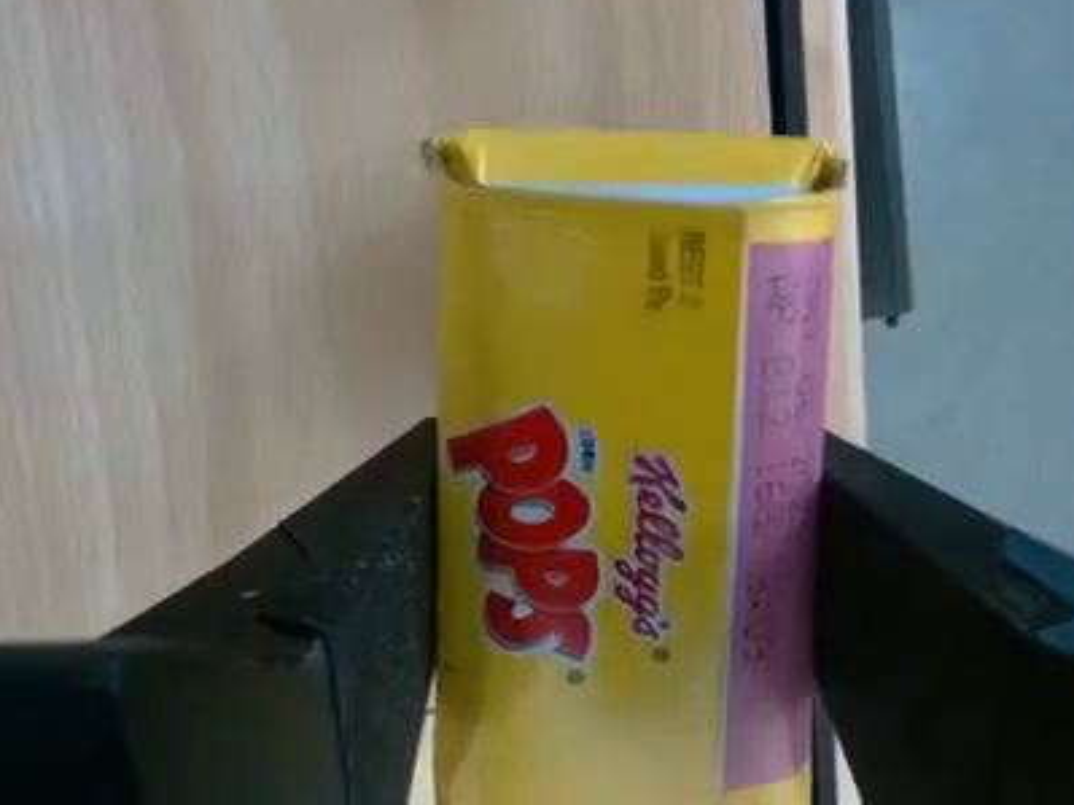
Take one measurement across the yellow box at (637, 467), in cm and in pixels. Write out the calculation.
True size ~ 3.7 cm
Endpoints: (440, 467), (822, 467)
Apparent size = 822 - 440 = 382 px
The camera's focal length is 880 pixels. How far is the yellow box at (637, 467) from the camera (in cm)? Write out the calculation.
Distance from the camera = focal length * true size / apparent size = 880 * 3.7 / 382 = 8.5 cm
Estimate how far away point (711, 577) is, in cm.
8.2
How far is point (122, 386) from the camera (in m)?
0.195
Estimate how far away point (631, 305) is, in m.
0.080
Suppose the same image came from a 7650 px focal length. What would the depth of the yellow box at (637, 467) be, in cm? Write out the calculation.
Distance from the camera = focal length * true size / apparent size = 7650 * 3.7 / 382 = 74.1 cm
